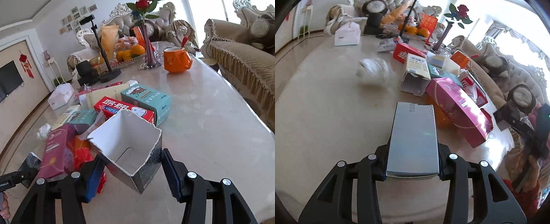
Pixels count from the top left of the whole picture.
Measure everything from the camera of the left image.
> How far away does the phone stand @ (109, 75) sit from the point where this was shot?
Close to 21.4 in.
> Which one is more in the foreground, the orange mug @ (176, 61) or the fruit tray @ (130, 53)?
The orange mug is closer.
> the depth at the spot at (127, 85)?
Somewhere near 11.2 in.
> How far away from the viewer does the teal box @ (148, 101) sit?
Somewhere near 8.0 in.
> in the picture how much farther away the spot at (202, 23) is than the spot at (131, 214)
Depth difference is 71.6 in.
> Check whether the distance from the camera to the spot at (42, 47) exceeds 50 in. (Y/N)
Y.
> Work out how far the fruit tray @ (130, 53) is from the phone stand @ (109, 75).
Looks like 7.9 in.
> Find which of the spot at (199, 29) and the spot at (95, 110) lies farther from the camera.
the spot at (199, 29)
